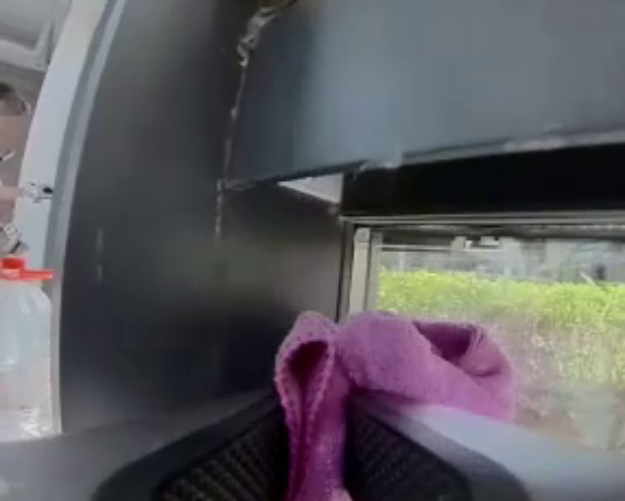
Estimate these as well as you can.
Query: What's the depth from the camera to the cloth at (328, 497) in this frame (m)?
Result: Around 0.098 metres.
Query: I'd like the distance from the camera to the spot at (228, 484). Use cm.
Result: Approximately 7.4 centimetres.
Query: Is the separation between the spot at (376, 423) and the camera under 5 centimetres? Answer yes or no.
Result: No
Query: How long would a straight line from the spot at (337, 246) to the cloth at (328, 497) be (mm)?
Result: Around 109 millimetres.
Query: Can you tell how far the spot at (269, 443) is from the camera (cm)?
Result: Around 9.1 centimetres.
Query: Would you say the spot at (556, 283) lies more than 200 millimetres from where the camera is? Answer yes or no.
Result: No
